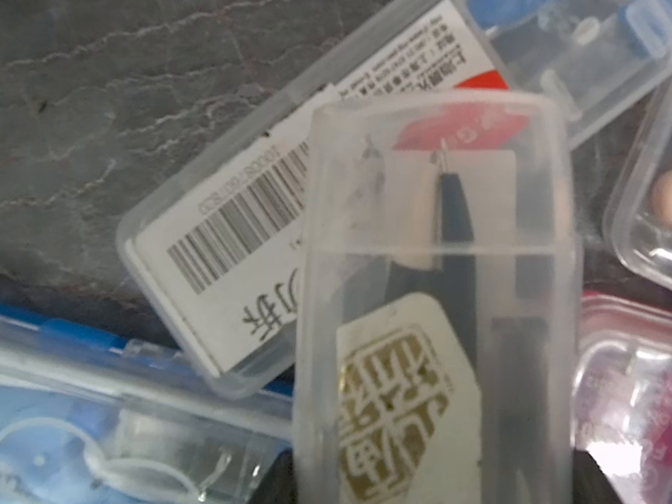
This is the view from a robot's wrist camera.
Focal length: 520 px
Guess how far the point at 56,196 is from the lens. 0.120 m
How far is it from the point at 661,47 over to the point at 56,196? 0.125 m
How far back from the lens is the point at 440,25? 0.086 m
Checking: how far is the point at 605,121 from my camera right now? 0.089 m
